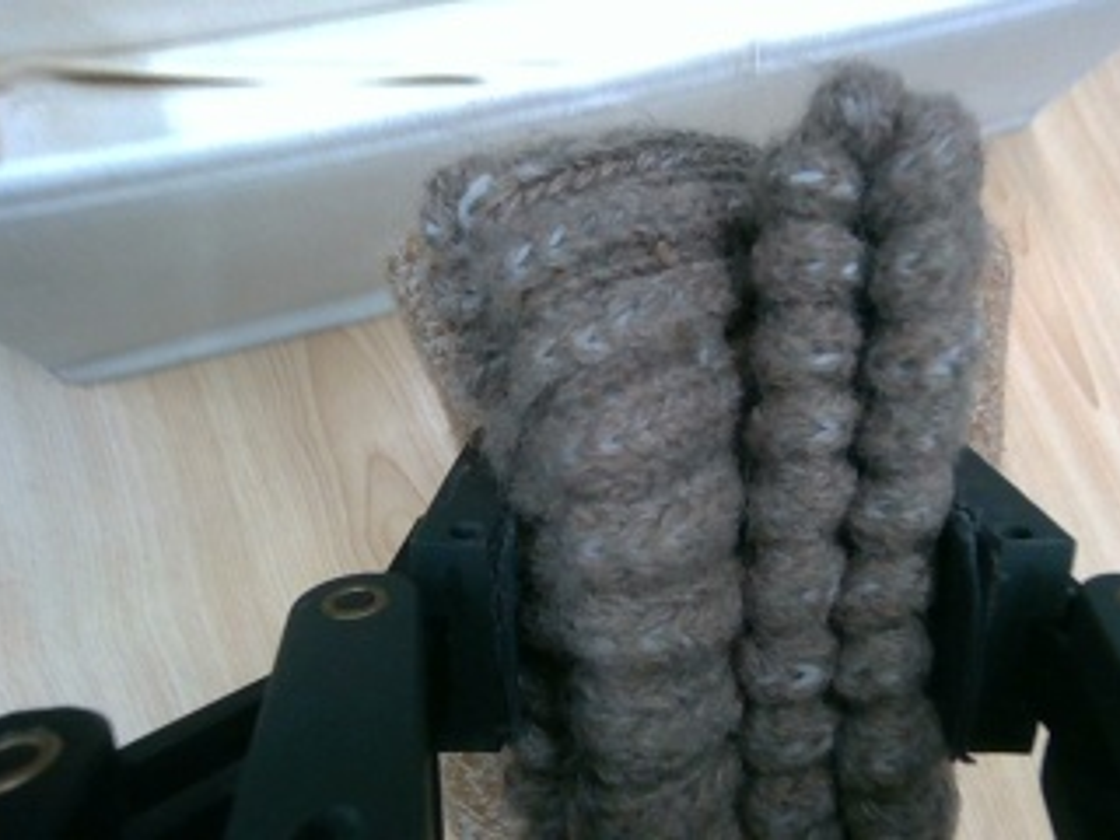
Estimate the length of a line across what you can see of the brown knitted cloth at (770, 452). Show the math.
Real span ≈ 4.9 cm
Endpoints: (487, 457), (952, 450)
Span in pixels = sqrt((952 - 487)^2 + (457 - 450)^2) = 465 px
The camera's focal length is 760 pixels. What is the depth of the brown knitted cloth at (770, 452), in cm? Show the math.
Distance = focal length * real span / span in pixels = 760 * 4.9 / 465 = 8.0 cm
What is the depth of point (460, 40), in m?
0.27
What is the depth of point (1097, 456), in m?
0.31
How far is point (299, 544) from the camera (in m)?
0.24
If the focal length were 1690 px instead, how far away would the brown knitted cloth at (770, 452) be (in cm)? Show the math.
Distance = focal length * real span / span in pixels = 1690 * 4.9 / 465 = 17.8 cm
